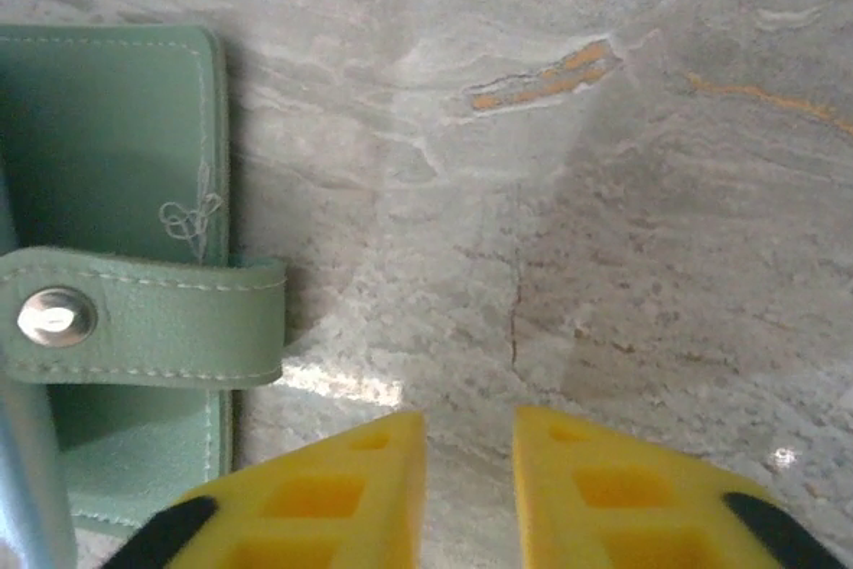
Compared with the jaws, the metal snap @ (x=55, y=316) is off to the left.
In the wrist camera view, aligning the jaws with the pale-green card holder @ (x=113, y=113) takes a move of 6.5 cm to the left and 4.6 cm up.
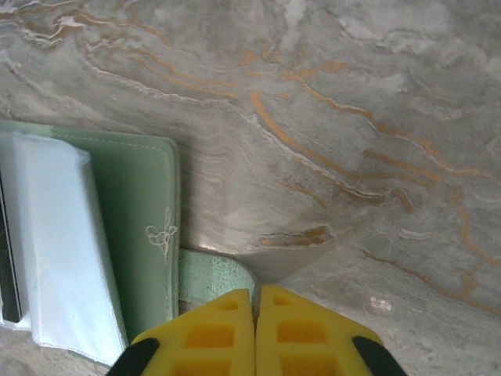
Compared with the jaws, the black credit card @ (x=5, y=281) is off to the left.
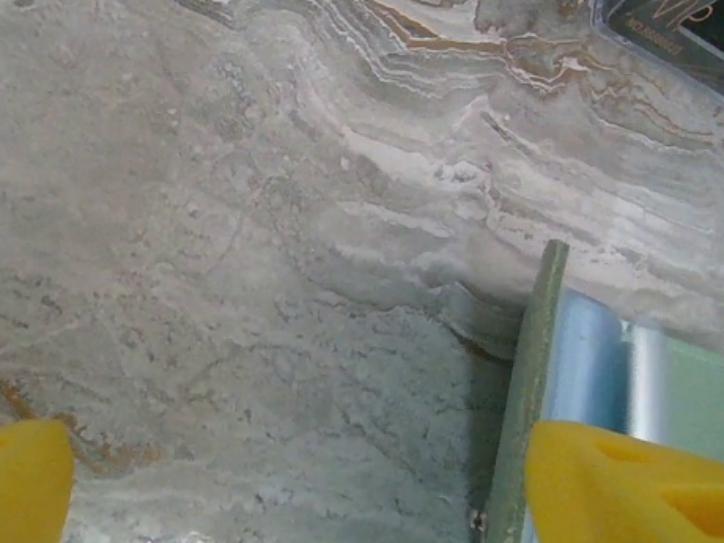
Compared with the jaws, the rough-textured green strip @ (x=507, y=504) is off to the right.
